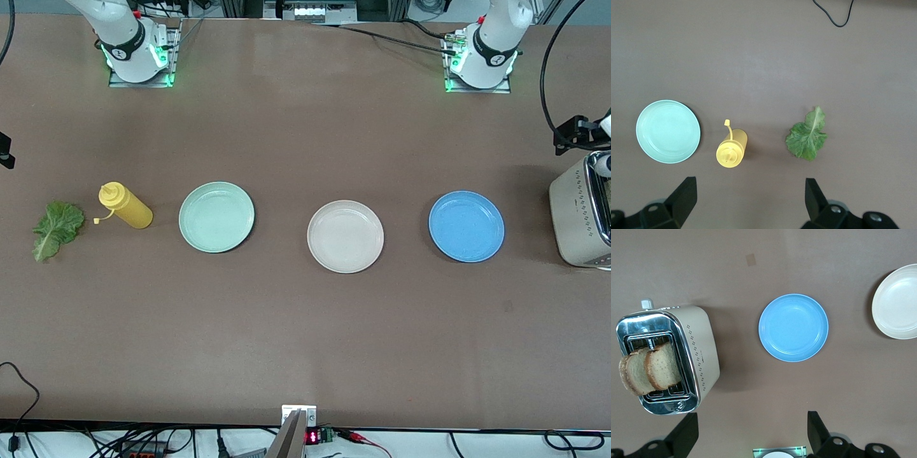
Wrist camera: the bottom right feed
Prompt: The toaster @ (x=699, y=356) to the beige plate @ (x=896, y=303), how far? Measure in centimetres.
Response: 54.1 cm.

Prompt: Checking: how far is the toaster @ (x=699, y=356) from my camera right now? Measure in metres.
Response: 0.449 m.

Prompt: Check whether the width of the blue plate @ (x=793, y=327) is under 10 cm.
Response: Nope.

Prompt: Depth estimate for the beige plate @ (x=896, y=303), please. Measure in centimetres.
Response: 50.3 cm.

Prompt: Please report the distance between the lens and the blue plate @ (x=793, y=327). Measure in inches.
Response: 21.4 in.

